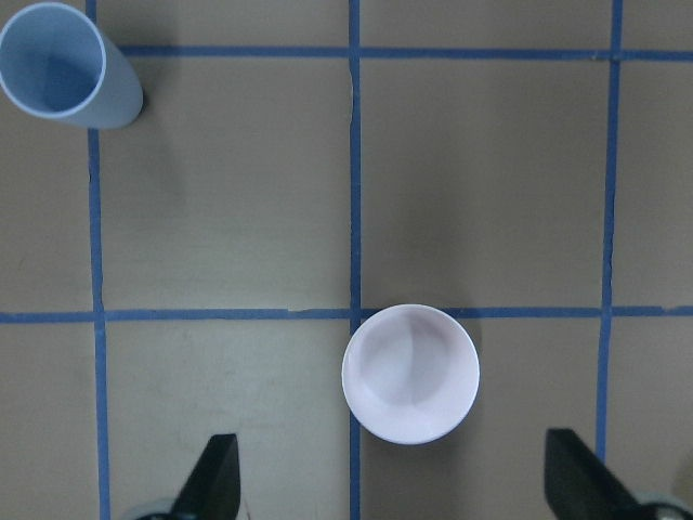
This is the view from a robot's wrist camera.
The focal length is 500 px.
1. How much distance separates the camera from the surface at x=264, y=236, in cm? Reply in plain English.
From the lens, the surface at x=264, y=236 is about 46.5 cm away.
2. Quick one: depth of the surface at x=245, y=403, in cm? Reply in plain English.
The camera sees the surface at x=245, y=403 at a depth of 47.4 cm.
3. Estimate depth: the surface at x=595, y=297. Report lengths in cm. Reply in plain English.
The surface at x=595, y=297 has a depth from the camera of 47.4 cm.
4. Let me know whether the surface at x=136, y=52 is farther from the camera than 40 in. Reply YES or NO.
NO
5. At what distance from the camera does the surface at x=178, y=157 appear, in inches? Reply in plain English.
From the lens, the surface at x=178, y=157 is about 18.1 in away.
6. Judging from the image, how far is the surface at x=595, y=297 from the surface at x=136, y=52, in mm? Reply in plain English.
In the real scene, the surface at x=595, y=297 and the surface at x=136, y=52 are separated by 479 mm, point to point.
